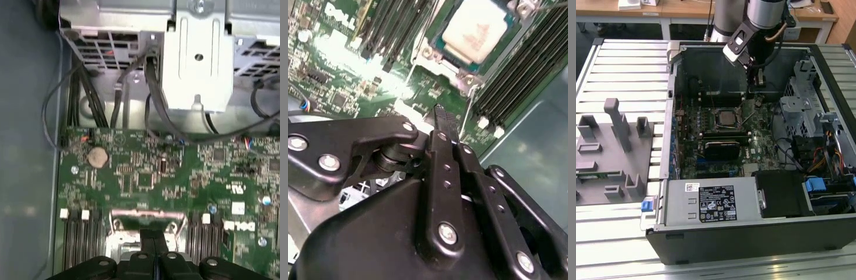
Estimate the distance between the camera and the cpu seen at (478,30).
19.0 centimeters.
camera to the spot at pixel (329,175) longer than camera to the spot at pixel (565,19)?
No.
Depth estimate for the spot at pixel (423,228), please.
6.3 centimeters.
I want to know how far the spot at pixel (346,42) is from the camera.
20.0 centimeters.
